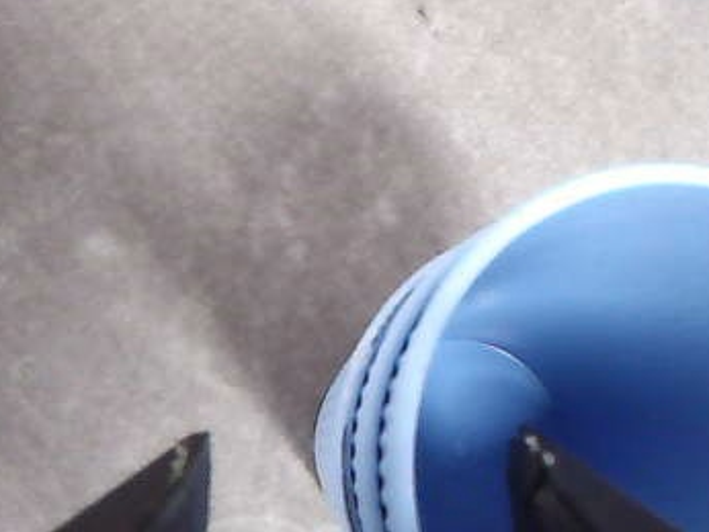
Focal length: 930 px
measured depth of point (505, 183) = 11 in
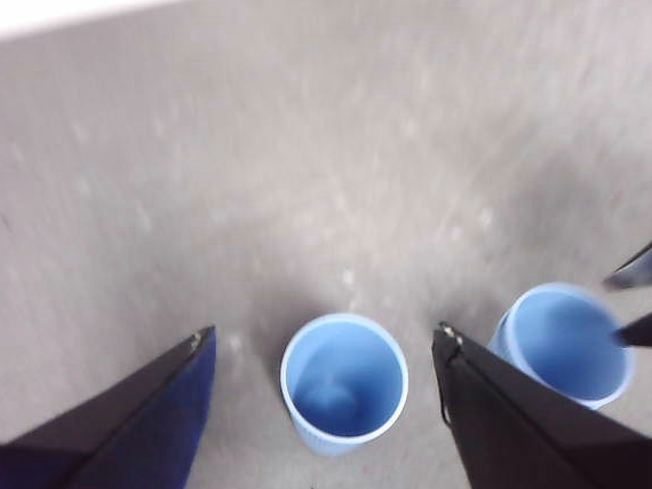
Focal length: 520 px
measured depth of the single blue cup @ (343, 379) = 17 in
